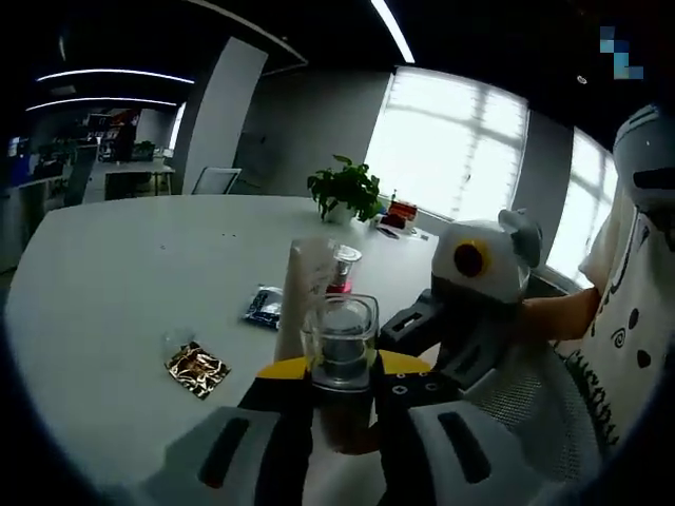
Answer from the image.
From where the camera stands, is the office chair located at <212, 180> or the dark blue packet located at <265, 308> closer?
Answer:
The dark blue packet
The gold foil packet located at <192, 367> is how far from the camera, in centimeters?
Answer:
19.0 centimetres
